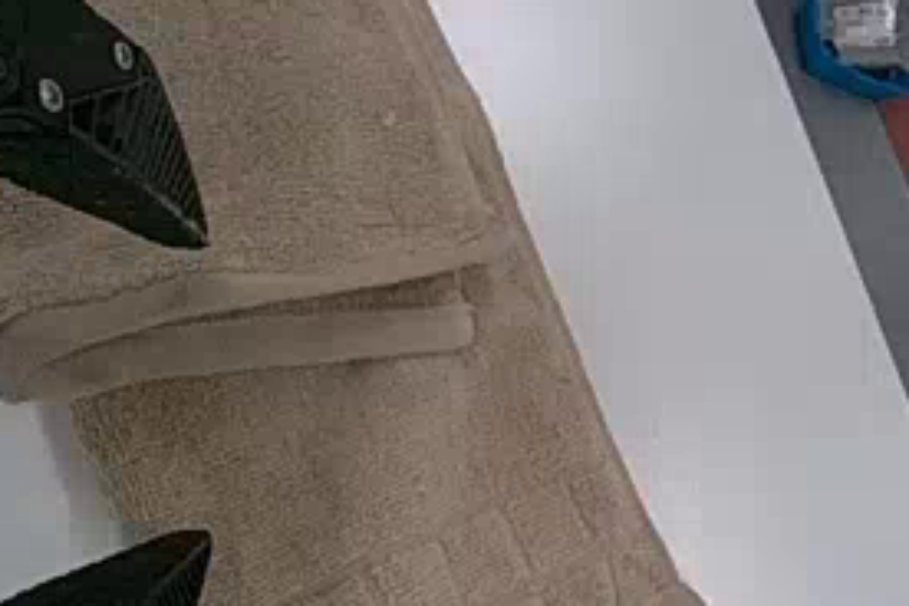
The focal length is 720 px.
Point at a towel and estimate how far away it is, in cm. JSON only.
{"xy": [442, 578], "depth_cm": 23.9}
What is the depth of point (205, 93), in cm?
24.1
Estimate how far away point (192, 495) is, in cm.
21.4
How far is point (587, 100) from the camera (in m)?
0.33
